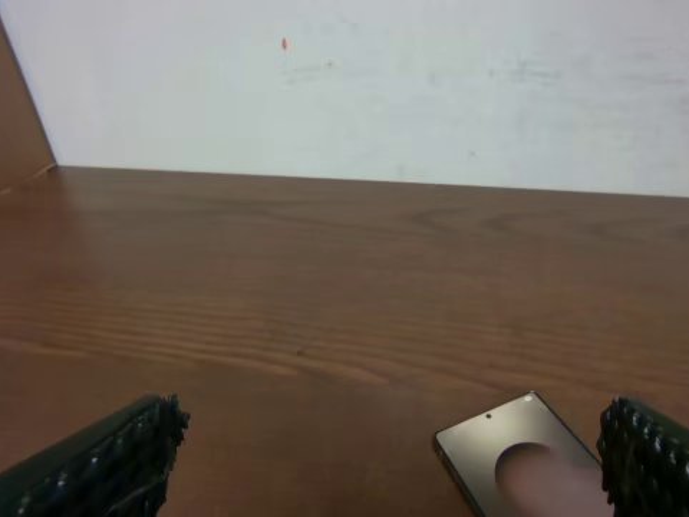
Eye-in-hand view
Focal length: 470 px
What distance is there between the surface at column 256, row 161 and the white wall at column 431, row 72, in m? -> 0.257m.
So how far away from us is the white wall at column 431, row 72 in this picture, in m? -> 0.536m.
What distance is the surface at column 394, row 36 from the camera at, in m? -> 0.526m.
